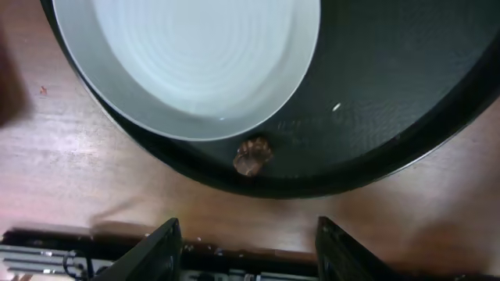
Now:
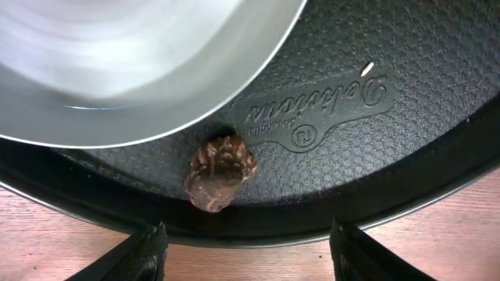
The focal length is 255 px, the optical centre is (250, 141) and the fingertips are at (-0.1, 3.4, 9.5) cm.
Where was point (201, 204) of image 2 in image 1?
[243, 172]
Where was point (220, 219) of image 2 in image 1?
[252, 181]
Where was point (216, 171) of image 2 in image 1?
[252, 155]
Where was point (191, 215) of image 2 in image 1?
[236, 178]
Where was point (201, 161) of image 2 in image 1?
[244, 150]
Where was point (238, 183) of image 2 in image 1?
[263, 162]
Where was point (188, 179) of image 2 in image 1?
[237, 158]
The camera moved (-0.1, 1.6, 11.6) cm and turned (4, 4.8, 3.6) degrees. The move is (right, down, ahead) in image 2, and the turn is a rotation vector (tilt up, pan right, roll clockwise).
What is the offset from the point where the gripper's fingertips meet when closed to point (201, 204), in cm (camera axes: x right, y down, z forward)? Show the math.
Same point in image 1: (243, 172)
Lens distortion: small
Corrected for the turn = (243, 172) rotated by (-4, -4.8, -3.6) degrees = (224, 192)
Disparity in x = 224 - 201 = 23 px
Pixels from centre = 224 - 250 = -26 px
Depth = (focal length * move right - pixels from centre * move ahead) / disparity = (255 * (-0.1) - (-26) * 11.6) / 23 = (-25.5 - (-301.6)) / 23 = 276.1 / 23 = 12.0 cm
Right of the camera = (x - centre x) * depth / focal length = (201 - 250) * 12.0 / 255 = -2.3 cm
Down from the camera = (y - centre y) * depth / focal length = (204 - 141) * 12.0 / 255 = 3.0 cm
From the fingertips = (right, down, depth) - fingertips = (-2.3, 3.0, 12.0) - (-0.1, 3.4, 9.5) = (-2.2, -0.4, 2.5) cm
If I closed now, would that point be between the fingertips? no
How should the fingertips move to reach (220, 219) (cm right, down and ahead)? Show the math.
Same point in image 1: (252, 181)
Lens distortion: small
Corrected for the turn = (252, 181) rotated by (-4, -4.8, -3.6) degrees = (234, 200)
Disparity in y = 200 - 219 = -19 px
Pixels from centre = 200 - 141 = 59 px
Depth = (focal length * move down - pixels from centre * move ahead) / disparity = (255 * 1.6 - 59 * 11.6) / (-19) = (408 - 684.4) / (-19) = -276.4 / (-19) = 14.5 cm
Right of the camera = (x - centre x) * depth / focal length = (220 - 250) * 14.5 / 255 = -1.7 cm
Down from the camera = (y - centre y) * depth / focal length = (219 - 141) * 14.5 / 255 = 4.4 cm
From the fingertips = (right, down, depth) - fingertips = (-1.7, 4.4, 14.5) - (-0.1, 3.4, 9.5) = (-1.6, 1.0, 5.0) cm
If I closed now, would that point be between the fingertips? no
